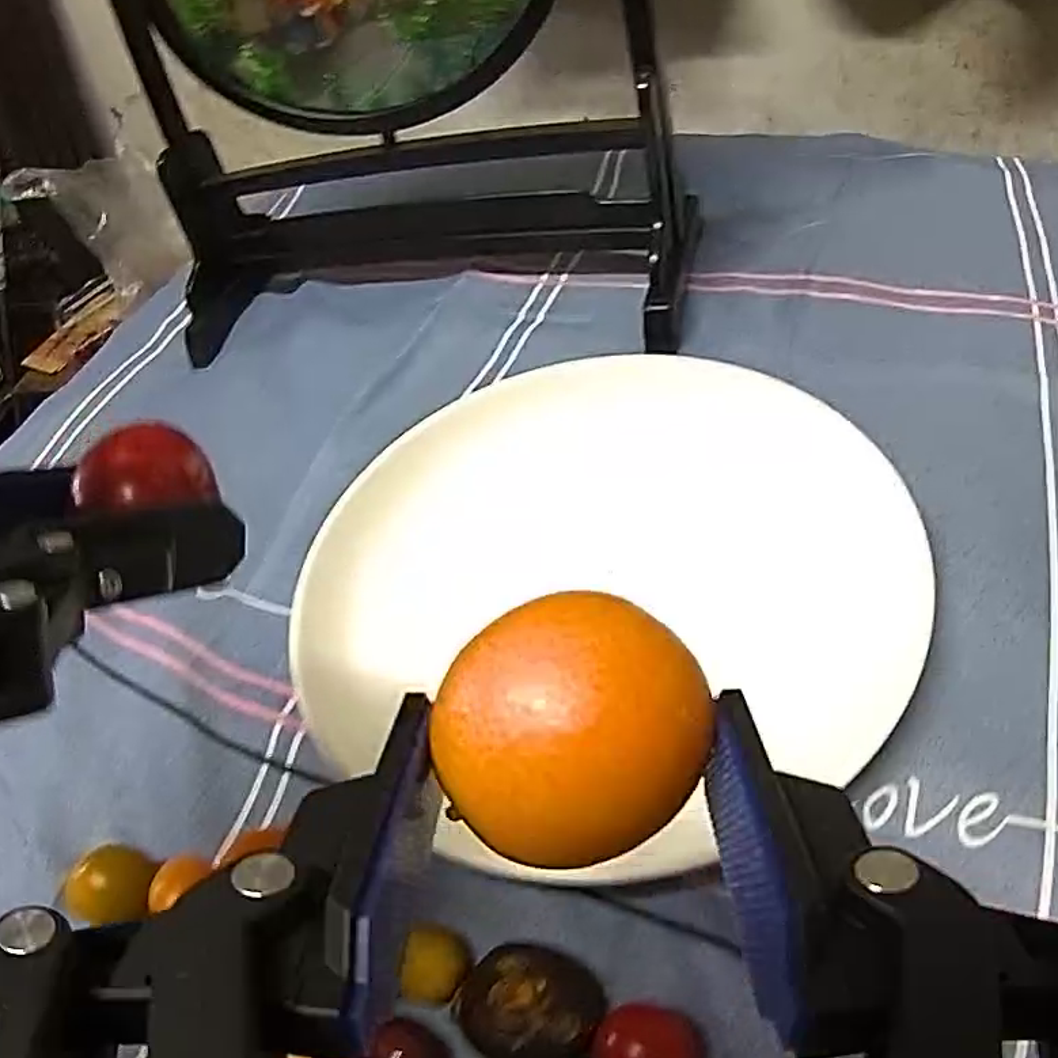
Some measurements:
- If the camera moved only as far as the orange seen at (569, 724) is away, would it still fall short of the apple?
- yes
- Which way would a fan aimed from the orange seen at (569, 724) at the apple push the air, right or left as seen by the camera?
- left
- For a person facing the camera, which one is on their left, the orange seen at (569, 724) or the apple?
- the orange
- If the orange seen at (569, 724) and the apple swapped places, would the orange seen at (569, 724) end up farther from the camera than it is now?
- yes
